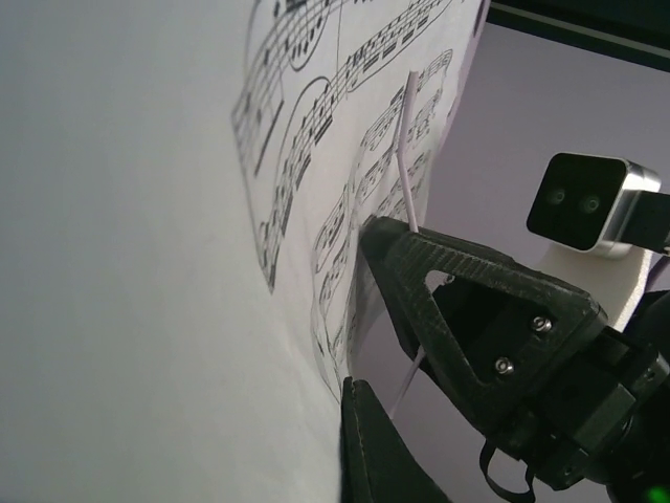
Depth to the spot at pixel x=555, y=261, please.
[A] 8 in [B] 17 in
[A]
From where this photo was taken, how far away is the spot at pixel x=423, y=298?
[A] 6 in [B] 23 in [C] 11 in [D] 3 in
[A]
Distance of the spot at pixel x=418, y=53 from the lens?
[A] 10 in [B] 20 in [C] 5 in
[C]
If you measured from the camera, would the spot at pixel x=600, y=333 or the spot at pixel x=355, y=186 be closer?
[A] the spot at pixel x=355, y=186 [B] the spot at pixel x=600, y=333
[A]
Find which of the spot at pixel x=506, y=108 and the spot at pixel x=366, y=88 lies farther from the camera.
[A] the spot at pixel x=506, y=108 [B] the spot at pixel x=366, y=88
[A]
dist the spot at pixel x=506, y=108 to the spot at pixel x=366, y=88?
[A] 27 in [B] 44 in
[A]
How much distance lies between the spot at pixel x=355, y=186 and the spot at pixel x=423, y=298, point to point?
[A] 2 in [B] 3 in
[A]
